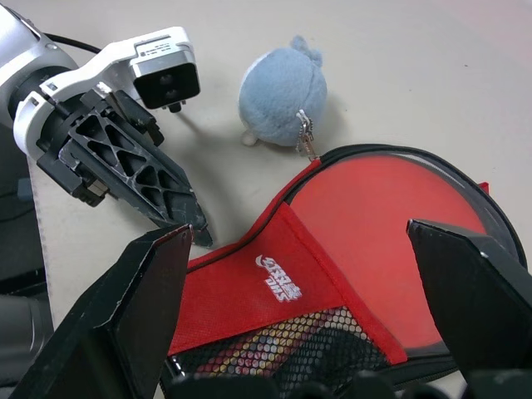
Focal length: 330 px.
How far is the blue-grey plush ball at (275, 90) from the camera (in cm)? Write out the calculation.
Real size ≈ 6.9 cm
Opposite edges: (240, 85), (326, 98)
Apparent size = √((326 - 240)² + (98 - 85)²) = 87 px
Depth = focal length · real size / apparent size = 330 · 6.9 / 87 = 26.2 cm
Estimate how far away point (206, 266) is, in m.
0.216
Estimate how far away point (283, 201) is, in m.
0.246
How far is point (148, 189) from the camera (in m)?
0.153
